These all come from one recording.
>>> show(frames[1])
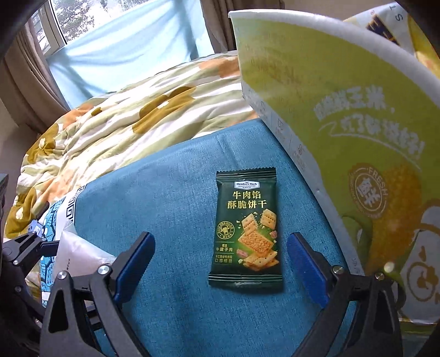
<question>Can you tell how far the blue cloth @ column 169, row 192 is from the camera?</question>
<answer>~15.8 centimetres.</answer>
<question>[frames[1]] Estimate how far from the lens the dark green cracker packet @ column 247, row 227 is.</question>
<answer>~12.2 centimetres.</answer>
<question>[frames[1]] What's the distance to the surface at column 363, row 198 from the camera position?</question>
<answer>~6.5 centimetres.</answer>
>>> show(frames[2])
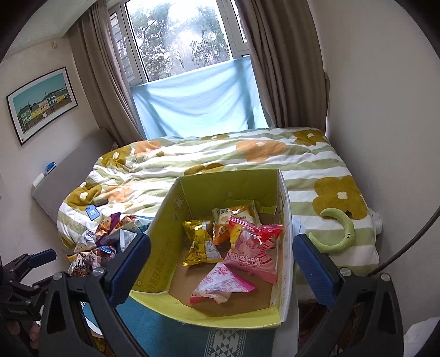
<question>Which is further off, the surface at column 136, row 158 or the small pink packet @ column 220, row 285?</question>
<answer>The surface at column 136, row 158.</answer>
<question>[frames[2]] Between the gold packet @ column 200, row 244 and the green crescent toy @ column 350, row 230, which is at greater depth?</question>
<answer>The green crescent toy.</answer>
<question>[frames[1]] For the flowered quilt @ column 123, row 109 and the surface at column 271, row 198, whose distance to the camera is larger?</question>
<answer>The flowered quilt @ column 123, row 109.</answer>
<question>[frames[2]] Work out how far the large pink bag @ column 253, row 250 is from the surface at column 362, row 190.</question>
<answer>~82.0 centimetres.</answer>
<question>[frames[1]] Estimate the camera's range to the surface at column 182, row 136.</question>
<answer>~42.3 centimetres.</answer>
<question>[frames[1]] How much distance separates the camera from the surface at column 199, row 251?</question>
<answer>~12.5 centimetres.</answer>
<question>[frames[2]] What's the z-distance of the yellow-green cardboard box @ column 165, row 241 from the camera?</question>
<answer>~32.3 centimetres.</answer>
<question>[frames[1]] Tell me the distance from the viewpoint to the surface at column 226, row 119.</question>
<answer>~43.8 centimetres.</answer>
